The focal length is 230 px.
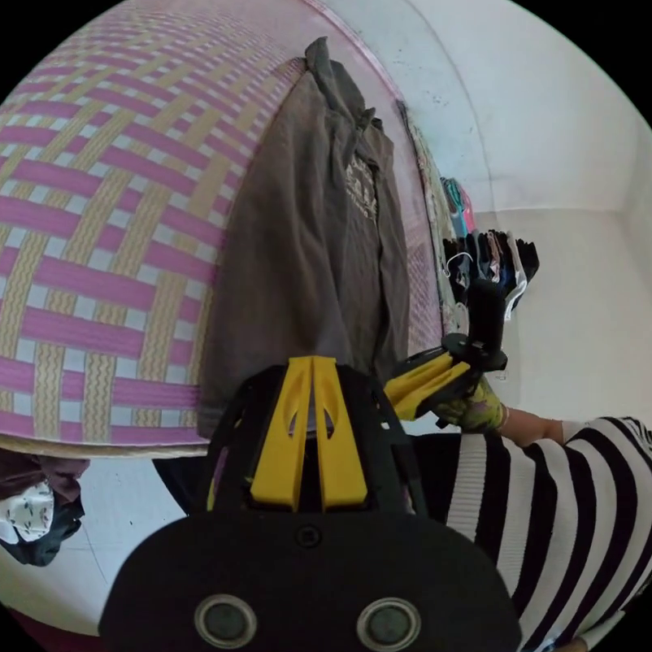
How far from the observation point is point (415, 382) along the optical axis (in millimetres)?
197

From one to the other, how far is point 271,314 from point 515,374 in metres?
2.186

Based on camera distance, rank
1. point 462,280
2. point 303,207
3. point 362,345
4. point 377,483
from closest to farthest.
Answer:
point 377,483
point 303,207
point 362,345
point 462,280

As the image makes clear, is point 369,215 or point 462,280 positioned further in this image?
point 462,280

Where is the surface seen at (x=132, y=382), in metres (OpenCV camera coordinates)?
(-0.097, 0.025, 0.087)

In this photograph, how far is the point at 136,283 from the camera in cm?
9.3

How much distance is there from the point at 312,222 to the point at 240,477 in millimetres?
200

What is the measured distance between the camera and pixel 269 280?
159 millimetres

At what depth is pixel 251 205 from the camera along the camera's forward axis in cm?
15.3

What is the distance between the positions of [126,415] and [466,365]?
27.6cm

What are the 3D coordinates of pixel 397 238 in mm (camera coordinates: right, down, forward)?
(129, -161, 394)

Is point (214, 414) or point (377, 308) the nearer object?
point (214, 414)

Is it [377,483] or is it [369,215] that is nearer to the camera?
[377,483]

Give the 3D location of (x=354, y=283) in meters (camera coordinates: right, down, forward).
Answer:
(0.033, -0.050, 0.266)

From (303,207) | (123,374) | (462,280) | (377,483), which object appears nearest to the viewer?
(377,483)

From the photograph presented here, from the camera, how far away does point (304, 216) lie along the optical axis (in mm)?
196

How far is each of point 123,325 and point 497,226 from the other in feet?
8.602

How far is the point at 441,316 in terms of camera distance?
786 millimetres

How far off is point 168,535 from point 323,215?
257 mm

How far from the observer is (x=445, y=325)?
775 mm

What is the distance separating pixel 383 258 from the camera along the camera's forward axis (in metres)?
0.336

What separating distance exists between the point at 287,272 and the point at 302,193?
0.092 meters

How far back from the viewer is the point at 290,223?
0.171m
